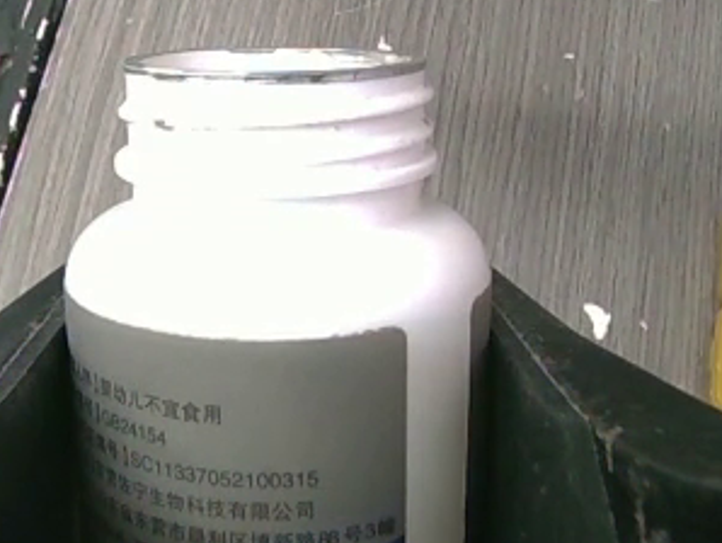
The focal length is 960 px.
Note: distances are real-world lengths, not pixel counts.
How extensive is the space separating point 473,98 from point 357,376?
0.22 metres

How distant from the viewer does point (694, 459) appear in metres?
0.07

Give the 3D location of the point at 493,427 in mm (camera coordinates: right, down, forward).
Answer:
(15, 18, 117)

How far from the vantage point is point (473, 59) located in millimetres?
301

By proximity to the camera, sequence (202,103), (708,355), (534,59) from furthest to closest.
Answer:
(534,59), (708,355), (202,103)

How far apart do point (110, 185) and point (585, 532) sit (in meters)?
0.25

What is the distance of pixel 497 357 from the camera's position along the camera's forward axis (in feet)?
0.37

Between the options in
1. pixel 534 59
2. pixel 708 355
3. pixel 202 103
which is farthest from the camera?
pixel 534 59

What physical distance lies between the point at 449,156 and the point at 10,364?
0.691ft

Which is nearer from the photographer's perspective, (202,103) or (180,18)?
(202,103)

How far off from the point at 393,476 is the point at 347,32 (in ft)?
0.76

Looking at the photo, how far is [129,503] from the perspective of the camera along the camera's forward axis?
0.330 ft

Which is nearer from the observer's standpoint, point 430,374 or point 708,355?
point 430,374

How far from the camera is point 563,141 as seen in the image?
292mm

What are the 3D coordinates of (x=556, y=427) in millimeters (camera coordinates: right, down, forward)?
(17, 14, 89)

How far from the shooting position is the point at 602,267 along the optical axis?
28.3 centimetres

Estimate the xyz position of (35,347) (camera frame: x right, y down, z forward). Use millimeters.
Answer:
(-36, 8, 105)

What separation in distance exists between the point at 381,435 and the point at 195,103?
0.04m

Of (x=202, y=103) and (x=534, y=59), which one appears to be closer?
(x=202, y=103)

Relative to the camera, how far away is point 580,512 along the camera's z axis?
0.274ft

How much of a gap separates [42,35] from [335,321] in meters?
0.27

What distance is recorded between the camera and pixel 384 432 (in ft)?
0.32

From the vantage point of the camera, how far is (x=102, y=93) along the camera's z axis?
1.022 feet
